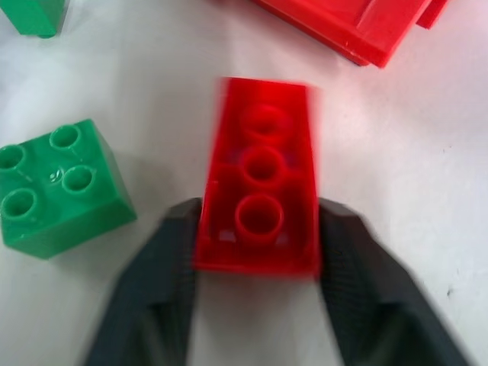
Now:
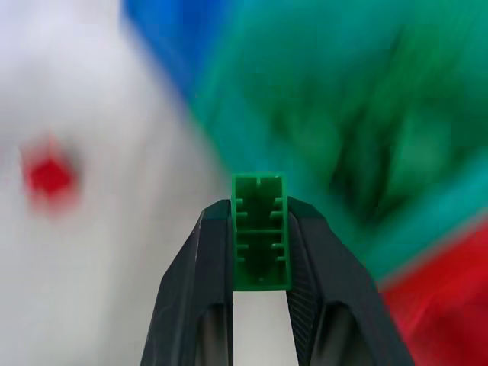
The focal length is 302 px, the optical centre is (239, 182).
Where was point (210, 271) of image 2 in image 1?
on the gripper
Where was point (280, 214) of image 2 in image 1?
on the gripper
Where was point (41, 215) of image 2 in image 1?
out of view
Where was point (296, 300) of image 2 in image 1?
on the gripper
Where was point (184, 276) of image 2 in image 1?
on the gripper
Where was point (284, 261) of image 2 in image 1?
on the gripper
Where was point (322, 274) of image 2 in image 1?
on the gripper
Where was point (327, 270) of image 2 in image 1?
on the gripper
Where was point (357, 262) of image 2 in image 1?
on the gripper
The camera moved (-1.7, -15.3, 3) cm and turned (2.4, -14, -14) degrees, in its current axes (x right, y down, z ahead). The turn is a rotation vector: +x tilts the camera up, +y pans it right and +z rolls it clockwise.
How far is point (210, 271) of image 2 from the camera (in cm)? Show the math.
In image 1: it moves with the camera, so can't triangulate
Depth by eye ≈ 6.2 cm
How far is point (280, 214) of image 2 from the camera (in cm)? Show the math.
In image 1: it moves with the camera, so can't triangulate
Depth by eye ≈ 8.6 cm
